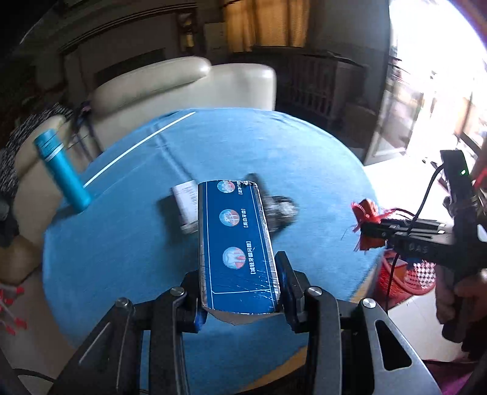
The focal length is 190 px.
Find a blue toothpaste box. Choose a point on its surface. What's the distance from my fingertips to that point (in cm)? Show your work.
Where the fingertips would meet: at (242, 256), depth ≈ 13.1 cm
Blue toothpaste box: at (234, 243), depth ≈ 9.4 cm
Forward = object depth − fingertip depth = 9.4 − 13.1 = -3.7 cm
Right of the fingertips ≈ -0.4 cm
Down from the fingertips ≈ -1.7 cm
Straight-line distance = √(forward² + right² + down²) = √((-3.7)² + (-0.4)² + (-1.7)²) = 4.1 cm
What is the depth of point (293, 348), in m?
0.17
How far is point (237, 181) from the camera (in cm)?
12.0
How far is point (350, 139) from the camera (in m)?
1.69
